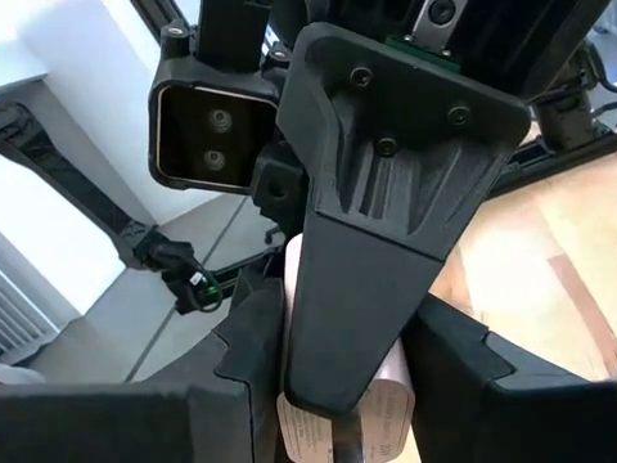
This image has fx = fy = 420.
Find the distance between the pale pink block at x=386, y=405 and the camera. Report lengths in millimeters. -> 83 mm
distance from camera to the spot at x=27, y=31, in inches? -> 144.6 in
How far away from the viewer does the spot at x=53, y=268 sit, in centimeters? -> 378.5 cm
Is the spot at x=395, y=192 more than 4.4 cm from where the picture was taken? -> yep
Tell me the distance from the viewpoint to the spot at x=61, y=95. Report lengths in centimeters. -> 391.5 cm
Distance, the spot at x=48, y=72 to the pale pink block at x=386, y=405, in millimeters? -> 4686 mm
